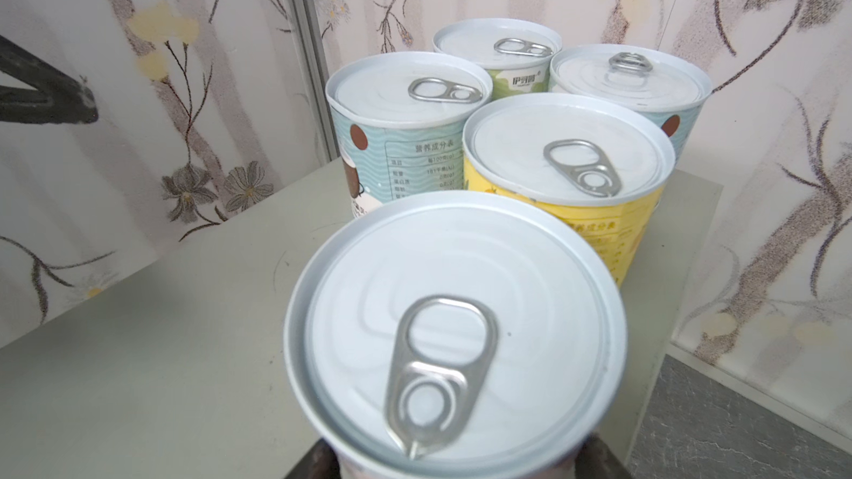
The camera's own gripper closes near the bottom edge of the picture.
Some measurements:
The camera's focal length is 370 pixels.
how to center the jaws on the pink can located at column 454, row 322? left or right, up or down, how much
right 0.0 in, up 1.4 in
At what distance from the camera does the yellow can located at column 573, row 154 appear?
approx. 5.2 in
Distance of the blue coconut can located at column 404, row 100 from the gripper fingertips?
approx. 5.3 in
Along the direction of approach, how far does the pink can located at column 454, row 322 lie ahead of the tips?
approx. 0.3 in
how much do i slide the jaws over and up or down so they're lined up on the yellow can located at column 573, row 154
right 1.7 in, up 2.2 in
